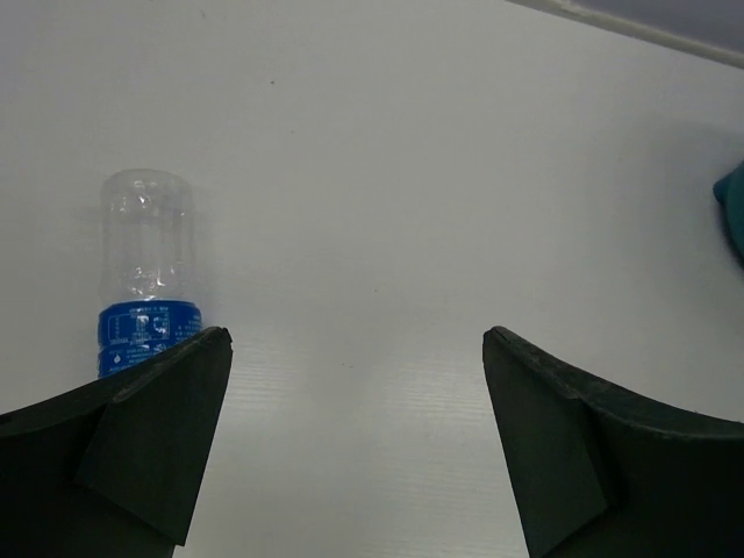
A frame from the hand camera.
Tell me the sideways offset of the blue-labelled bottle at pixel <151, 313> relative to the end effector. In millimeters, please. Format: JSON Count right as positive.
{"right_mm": -136}

